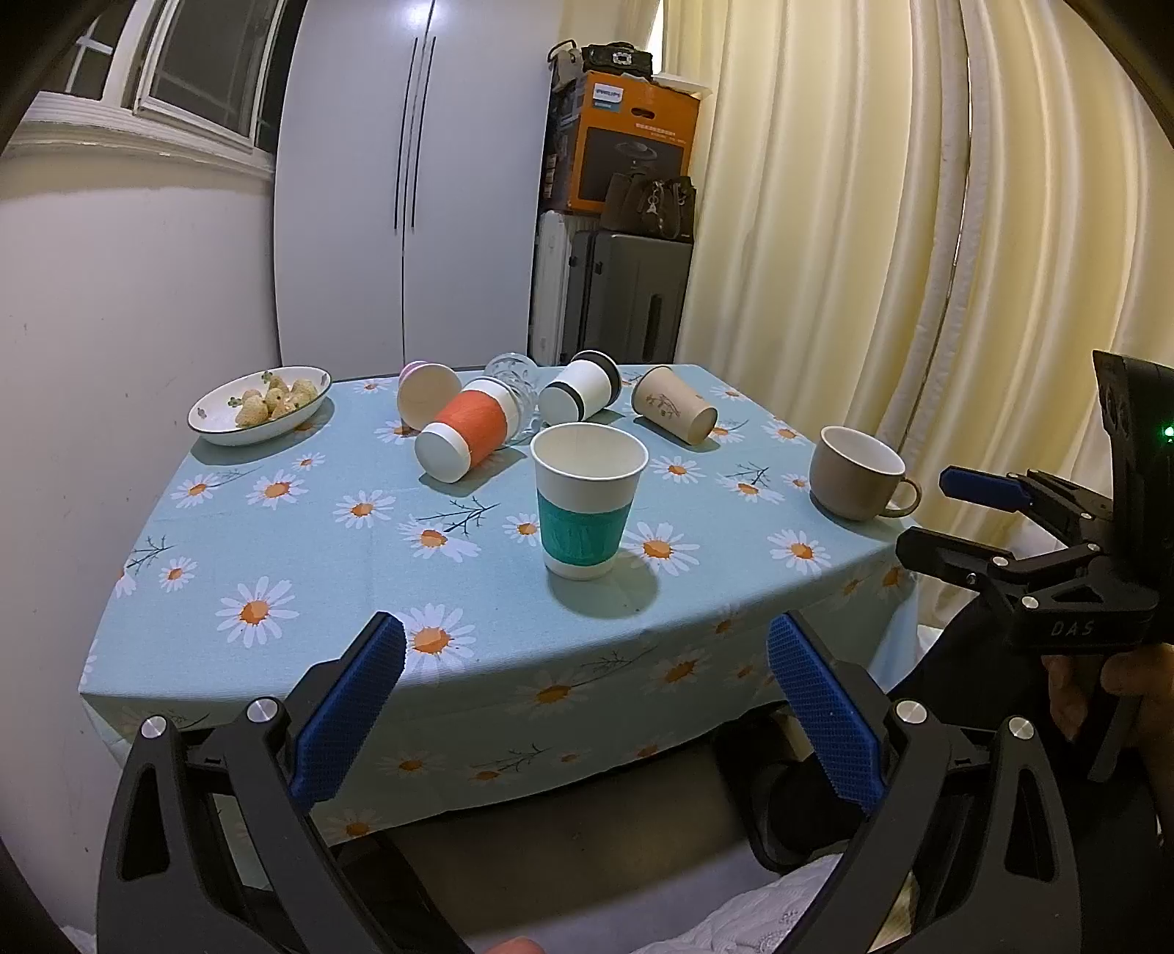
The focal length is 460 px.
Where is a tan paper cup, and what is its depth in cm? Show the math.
Pixel: (662, 395)
Endpoints: (640, 378), (705, 437)
Span in the image = √((705 - 640)² + (437 - 378)²) = 88 px
True span ≈ 10.2 cm
Depth = focal length · true span / span in the image = 460 · 10.2 / 88 = 53.3 cm
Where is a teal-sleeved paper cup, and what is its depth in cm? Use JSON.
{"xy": [596, 494], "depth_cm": 26.7}
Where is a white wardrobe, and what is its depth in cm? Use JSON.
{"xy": [393, 296], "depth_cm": 145.6}
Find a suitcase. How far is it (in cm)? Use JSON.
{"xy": [625, 282], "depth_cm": 126.3}
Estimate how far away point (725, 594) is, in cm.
31.7
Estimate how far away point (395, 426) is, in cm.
47.8
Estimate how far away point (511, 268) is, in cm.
157.3
